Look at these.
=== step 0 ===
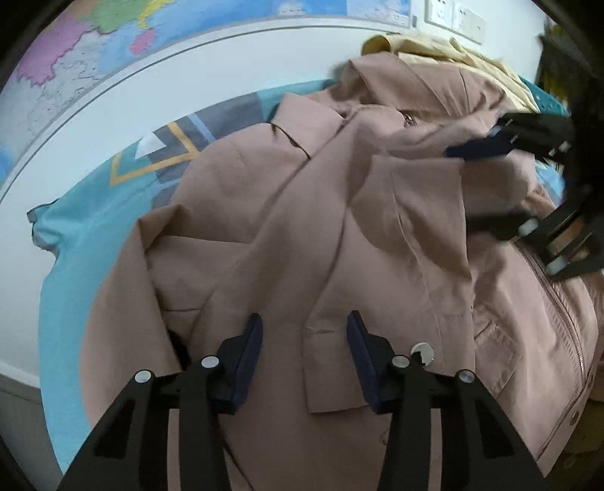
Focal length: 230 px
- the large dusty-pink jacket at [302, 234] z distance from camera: 5.2 inches
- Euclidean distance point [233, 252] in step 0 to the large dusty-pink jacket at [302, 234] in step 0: 1.6 inches
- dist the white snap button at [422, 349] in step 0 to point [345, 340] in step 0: 1.6 inches
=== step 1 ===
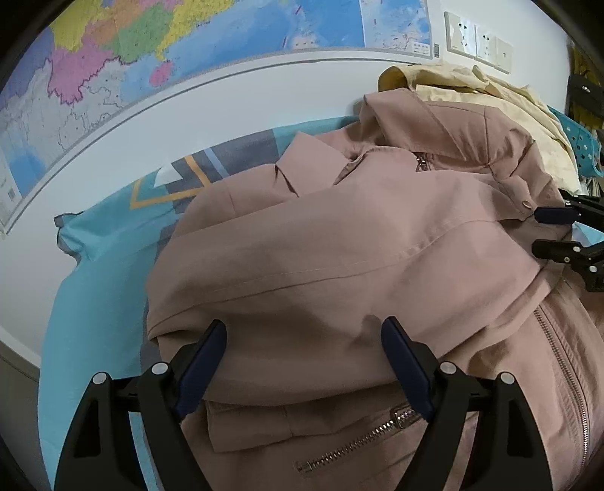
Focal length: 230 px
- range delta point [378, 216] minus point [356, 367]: 1.5 inches
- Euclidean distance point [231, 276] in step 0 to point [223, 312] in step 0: 0.8 inches
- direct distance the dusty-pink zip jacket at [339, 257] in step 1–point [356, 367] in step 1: 2.3 inches
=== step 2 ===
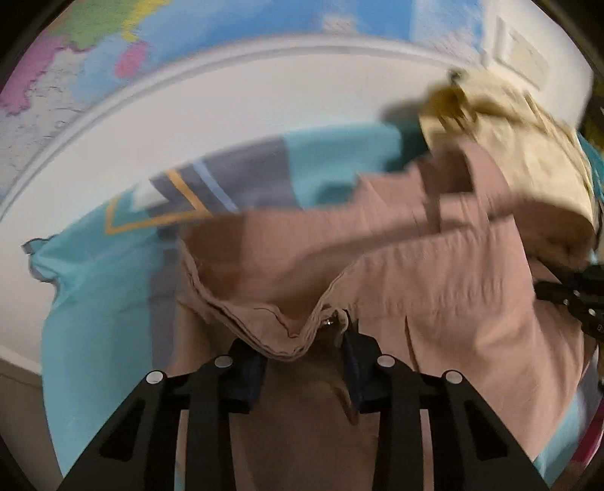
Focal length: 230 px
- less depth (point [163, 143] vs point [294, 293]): point [294, 293]
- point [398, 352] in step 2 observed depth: 4.4 inches
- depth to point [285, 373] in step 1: 4.0 inches
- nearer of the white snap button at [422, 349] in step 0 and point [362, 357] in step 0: point [362, 357] in step 0
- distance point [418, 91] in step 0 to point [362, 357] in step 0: 11.8 inches
